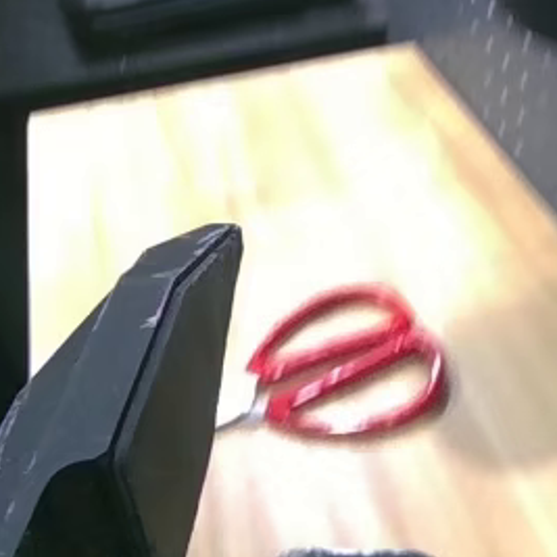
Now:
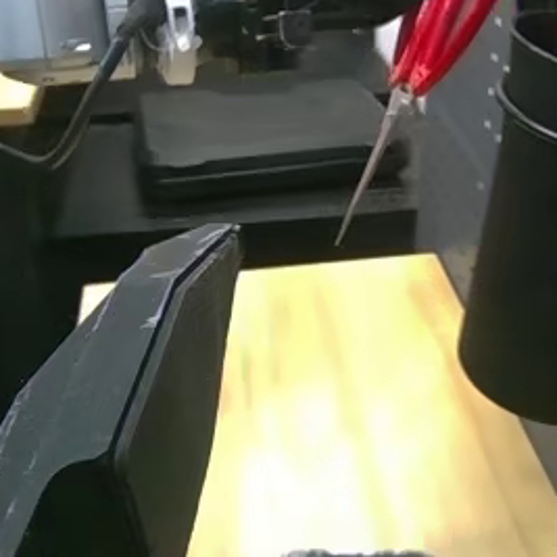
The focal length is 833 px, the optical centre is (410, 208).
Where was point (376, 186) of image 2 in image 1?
[335, 6]
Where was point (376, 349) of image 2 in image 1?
[366, 145]
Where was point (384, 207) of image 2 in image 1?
[345, 27]
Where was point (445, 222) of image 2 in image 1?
[421, 6]
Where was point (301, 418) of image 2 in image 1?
[295, 220]
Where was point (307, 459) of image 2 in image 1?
[310, 260]
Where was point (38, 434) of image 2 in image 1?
on the gripper
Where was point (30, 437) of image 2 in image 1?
on the gripper
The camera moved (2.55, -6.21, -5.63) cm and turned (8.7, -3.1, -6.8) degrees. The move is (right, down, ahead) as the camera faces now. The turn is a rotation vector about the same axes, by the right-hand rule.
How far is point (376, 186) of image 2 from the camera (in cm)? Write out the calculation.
Match in image 1: (335, 6)
Lens distortion: small
Corrected for the turn = (335, 6) rotated by (-8.7, 3.1, 6.8) degrees = (398, 132)
Parallax in y = 132 - 186 = -54 px
Pixels from centre = 132 - 208 = -76 px
Depth = (focal length × move down - pixels from centre × move ahead) / parallax = (833 × (-6.21) - (-76) × (-5.63)) / (-54) = (-5172.93 - 427.88) / (-54) = -5600.81 / (-54) = 103.7 cm
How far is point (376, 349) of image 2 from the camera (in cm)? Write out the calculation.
Match in image 1: (366, 145)
Lens distortion: small
Corrected for the turn = (366, 145) rotated by (-8.7, 3.1, 6.8) degrees = (411, 269)
Parallax in y = 269 - 349 = -80 px
Pixels from centre = 269 - 208 = 61 px
Depth = (focal length × move down - pixels from centre × move ahead) / parallax = (833 × (-6.21) - 61 × (-5.63)) / (-80) = (-5172.93 - (-343.43)) / (-80) = -4829.5 / (-80) = 60.4 cm
